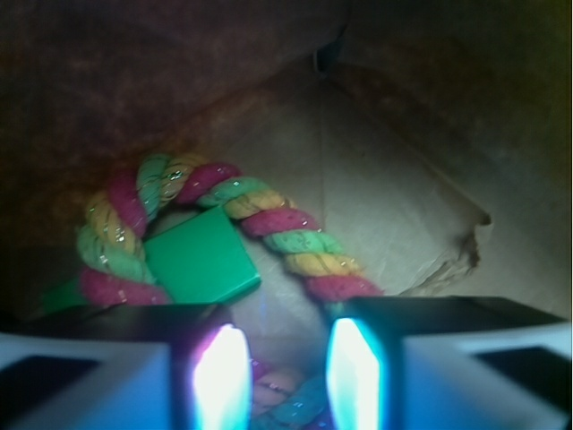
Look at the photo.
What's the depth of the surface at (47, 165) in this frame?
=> 8.4 centimetres
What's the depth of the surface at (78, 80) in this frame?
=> 7.3 centimetres
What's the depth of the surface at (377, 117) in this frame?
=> 12.2 centimetres
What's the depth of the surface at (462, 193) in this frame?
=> 11.2 centimetres
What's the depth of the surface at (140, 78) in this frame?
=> 8.2 centimetres
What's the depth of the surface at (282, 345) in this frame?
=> 10.0 centimetres
